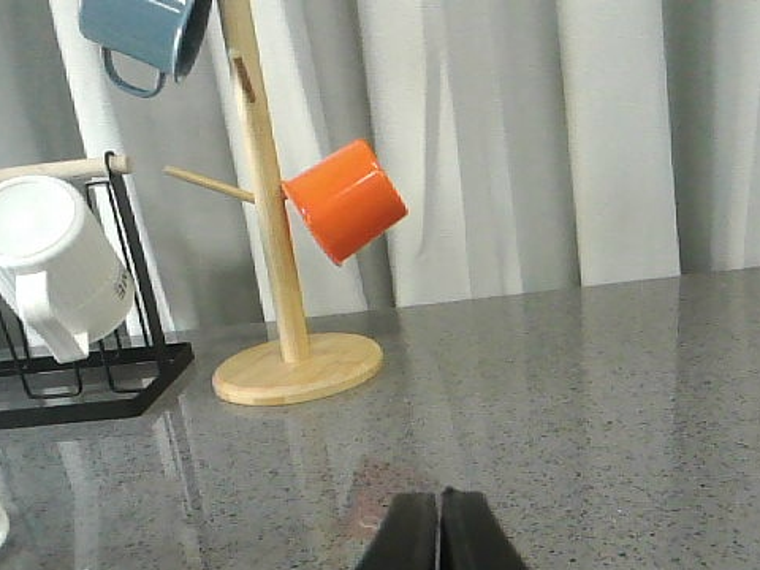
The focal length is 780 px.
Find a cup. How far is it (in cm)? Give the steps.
Position in the image: (34, 236)
Edge pixels: (3, 297), (100, 226)
Size in the image = √((100 - 3)² + (297 - 226)²) = 120 px
Real size ≈ 7.6 cm
Distance = focal length · real size / size in the image = 780 · 7.6 / 120 = 49.4 cm
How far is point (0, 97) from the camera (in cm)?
72.8
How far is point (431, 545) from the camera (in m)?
0.10
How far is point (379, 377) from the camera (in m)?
0.59
